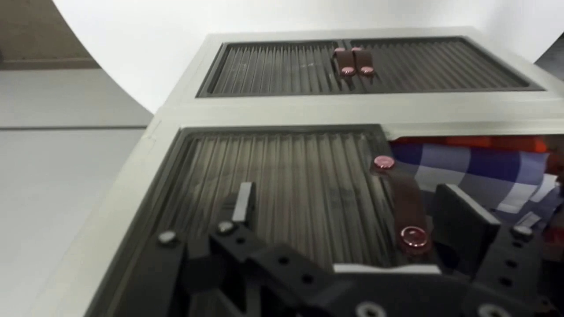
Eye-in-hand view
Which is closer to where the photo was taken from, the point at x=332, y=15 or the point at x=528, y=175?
point at x=528, y=175
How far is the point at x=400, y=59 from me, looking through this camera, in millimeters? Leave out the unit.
466
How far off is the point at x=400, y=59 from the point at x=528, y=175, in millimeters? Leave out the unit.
236
